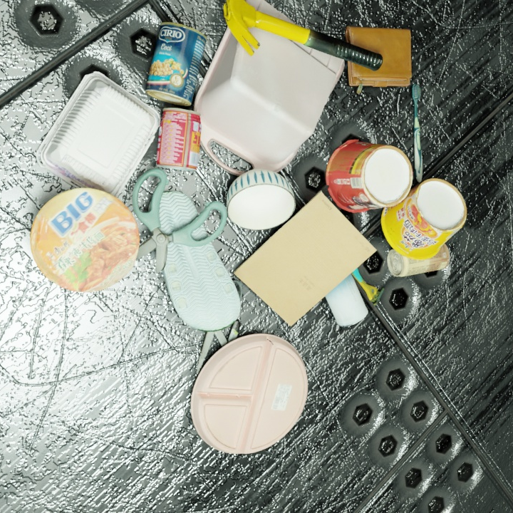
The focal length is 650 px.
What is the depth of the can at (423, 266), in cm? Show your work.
Edge pixels: (386, 264), (450, 258)
Physical span ≈ 12.6 cm
Apparent span = √((450 − 386)² + (264 − 258)²) = 64 px
Depth = focal length × physical span ÷ apparent span = 650 × 12.6 ÷ 64 = 128.0 cm
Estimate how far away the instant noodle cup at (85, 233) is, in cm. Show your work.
Edge pixels: (29, 240), (140, 239)
Physical span ≈ 16.6 cm
Apparent span = √((140 − 29)² + (240 − 239)²) = 111 px
Depth = focal length × physical span ÷ apparent span = 650 × 16.6 ÷ 111 = 97.2 cm
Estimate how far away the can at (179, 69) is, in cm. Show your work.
Edge pixels: (184, 25), (165, 102)
Physical span ≈ 12.5 cm
Apparent span = √((184 − 165)² + (102 − 25)²) = 79 px
Depth = focal length × physical span ÷ apparent span = 650 × 12.5 ÷ 79 = 102.8 cm
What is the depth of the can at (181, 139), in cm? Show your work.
Edge pixels: (178, 108), (178, 169)
Physical span ≈ 9.8 cm
Apparent span = 169 − 108 = 61 px
Depth = focal length × physical span ÷ apparent span = 650 × 9.8 ÷ 61 = 104.4 cm
